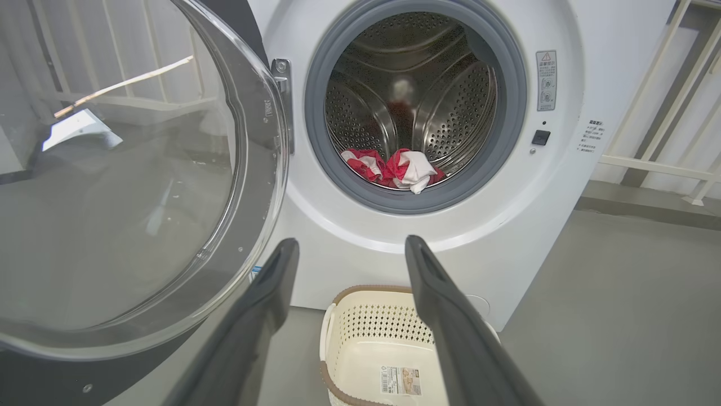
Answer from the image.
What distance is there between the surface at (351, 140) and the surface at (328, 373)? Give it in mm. 619 millimeters
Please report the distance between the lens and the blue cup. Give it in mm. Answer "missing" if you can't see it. missing
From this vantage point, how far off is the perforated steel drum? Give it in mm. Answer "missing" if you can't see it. 697 millimeters
